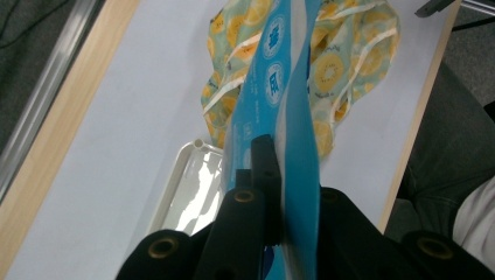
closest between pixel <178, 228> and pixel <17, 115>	pixel <178, 228>
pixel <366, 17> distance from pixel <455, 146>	32.6 cm
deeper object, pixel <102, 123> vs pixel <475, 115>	pixel <475, 115>
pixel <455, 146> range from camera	49.1 cm
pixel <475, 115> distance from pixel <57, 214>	76.0 cm
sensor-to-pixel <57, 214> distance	39.2 cm
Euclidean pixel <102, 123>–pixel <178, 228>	21.1 cm
